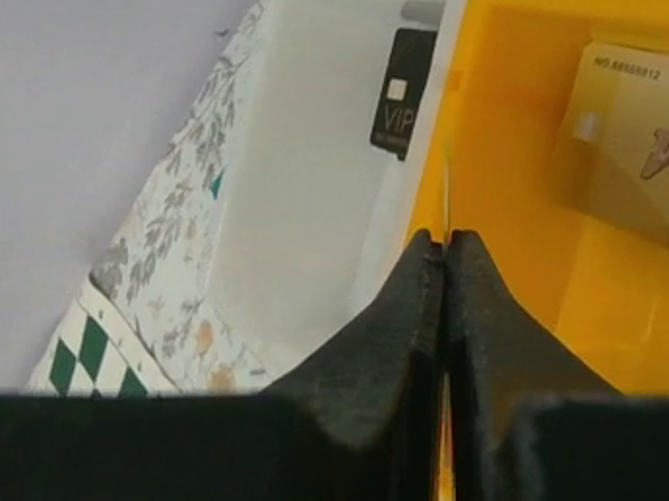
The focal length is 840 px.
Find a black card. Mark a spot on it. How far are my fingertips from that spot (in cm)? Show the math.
Where the fingertips would meet: at (447, 251), depth ~ 14.9 cm
Black card: at (412, 41), depth ~ 36.8 cm
Forward = object depth - fingertip depth = 36.8 - 14.9 = 21.9 cm
Right of the fingertips ~ -1.7 cm
Down from the fingertips ~ -6.5 cm
Straight-line distance = sqrt(forward**2 + right**2 + down**2) = sqrt(21.9**2 + (-1.7)**2 + (-6.5)**2) = 22.9 cm
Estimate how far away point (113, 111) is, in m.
0.53
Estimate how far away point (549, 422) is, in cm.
3.3
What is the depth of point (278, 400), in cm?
3.4
